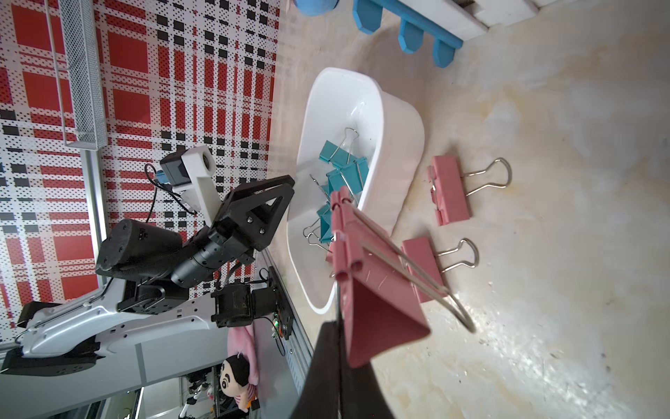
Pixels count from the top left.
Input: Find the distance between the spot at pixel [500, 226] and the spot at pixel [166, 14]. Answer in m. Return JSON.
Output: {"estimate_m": 0.834}
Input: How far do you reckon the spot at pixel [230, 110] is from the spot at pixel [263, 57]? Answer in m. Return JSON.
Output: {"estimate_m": 0.183}
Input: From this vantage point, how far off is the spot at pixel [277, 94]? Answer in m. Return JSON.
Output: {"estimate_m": 0.651}
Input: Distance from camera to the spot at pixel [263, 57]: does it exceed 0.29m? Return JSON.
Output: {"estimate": true}
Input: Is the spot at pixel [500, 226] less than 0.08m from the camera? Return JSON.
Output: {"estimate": false}
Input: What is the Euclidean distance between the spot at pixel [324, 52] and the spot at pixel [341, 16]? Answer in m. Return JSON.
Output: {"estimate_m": 0.060}
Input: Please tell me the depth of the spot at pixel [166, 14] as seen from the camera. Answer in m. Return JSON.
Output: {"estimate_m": 0.590}
